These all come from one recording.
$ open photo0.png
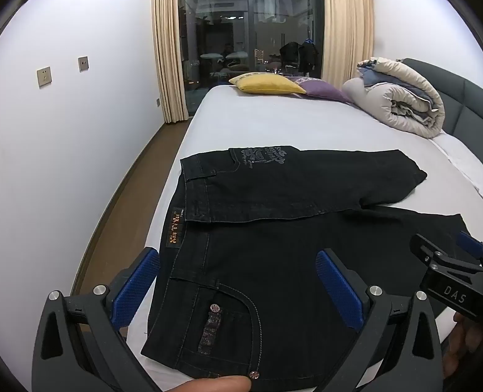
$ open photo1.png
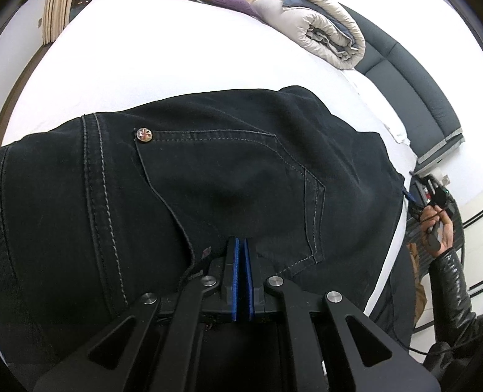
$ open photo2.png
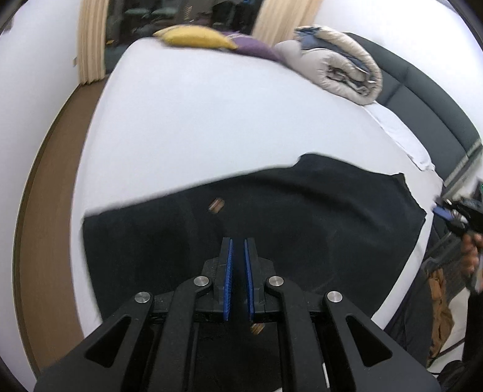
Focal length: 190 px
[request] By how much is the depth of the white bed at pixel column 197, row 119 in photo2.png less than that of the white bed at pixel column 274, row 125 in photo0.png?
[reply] 256 millimetres
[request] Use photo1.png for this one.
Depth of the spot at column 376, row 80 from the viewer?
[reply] 1102 millimetres
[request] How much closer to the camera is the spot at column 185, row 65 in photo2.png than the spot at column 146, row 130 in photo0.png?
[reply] 1176 millimetres
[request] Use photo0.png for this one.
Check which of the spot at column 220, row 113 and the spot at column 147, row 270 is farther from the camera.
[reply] the spot at column 220, row 113
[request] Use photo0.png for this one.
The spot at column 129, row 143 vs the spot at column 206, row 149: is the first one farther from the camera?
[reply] yes
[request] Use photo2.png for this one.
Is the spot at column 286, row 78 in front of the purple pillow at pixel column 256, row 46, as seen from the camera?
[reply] yes
